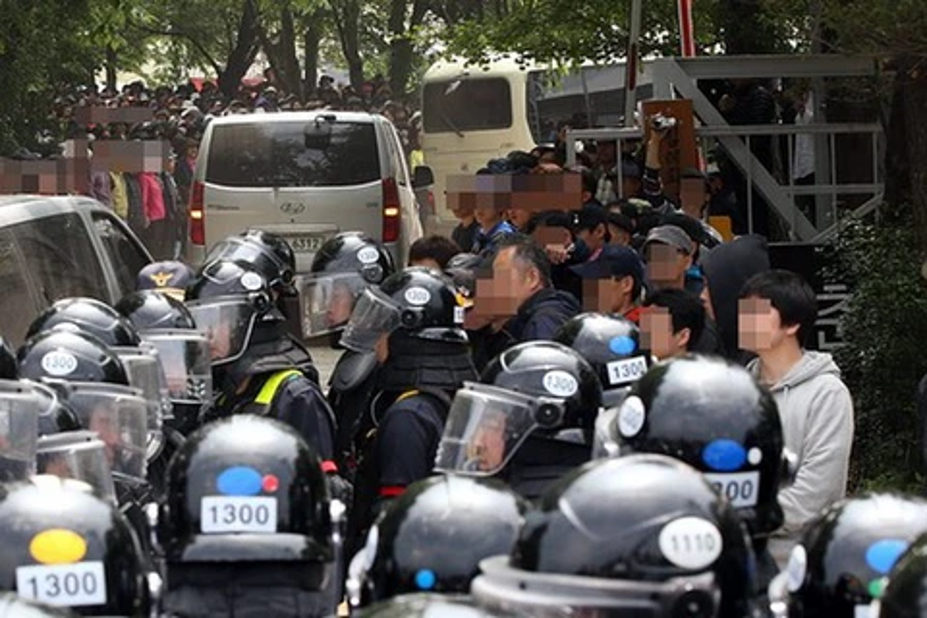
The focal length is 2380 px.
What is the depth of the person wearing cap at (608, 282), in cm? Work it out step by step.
Endpoints: (609, 243), (609, 314)
True size: about 29.1 cm
Apparent size = 314 - 243 = 71 px
Distance = focal length * true size / apparent size = 2380 * 29.1 / 71 = 975.5 cm
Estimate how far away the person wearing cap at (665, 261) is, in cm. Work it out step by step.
Endpoints: (668, 224), (668, 287)
True size: about 26.7 cm
Apparent size = 287 - 224 = 63 px
Distance = focal length * true size / apparent size = 2380 * 26.7 / 63 = 1008.7 cm
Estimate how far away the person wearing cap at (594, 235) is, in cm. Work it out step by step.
Endpoints: (587, 205), (592, 259)
True size: about 28.4 cm
Apparent size = sqrt((592 - 587)^2 + (259 - 205)^2) = 54 px
Distance = focal length * true size / apparent size = 2380 * 28.4 / 54 = 1251.7 cm
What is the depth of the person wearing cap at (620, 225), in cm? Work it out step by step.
Endpoints: (620, 211), (620, 244)
True size: about 17.1 cm
Apparent size = 244 - 211 = 33 px
Distance = focal length * true size / apparent size = 2380 * 17.1 / 33 = 1233.3 cm
